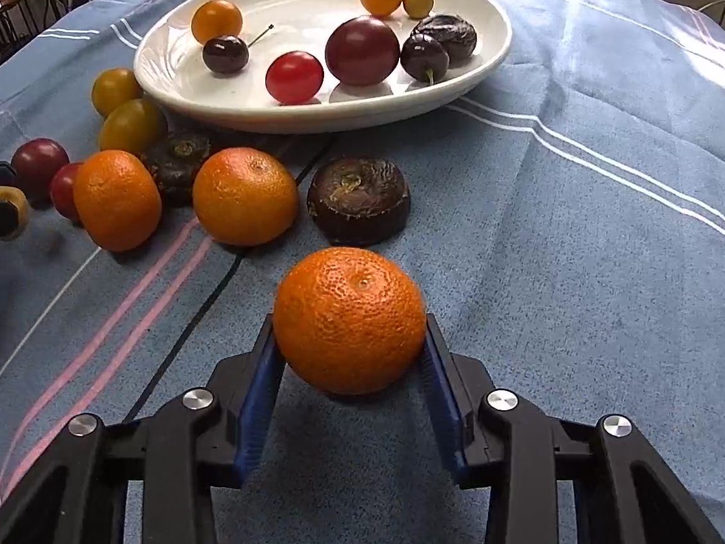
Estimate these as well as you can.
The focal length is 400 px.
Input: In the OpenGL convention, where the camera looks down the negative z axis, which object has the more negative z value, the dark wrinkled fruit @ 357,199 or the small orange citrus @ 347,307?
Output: the dark wrinkled fruit
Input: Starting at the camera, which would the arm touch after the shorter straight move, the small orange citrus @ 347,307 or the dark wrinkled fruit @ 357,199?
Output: the small orange citrus
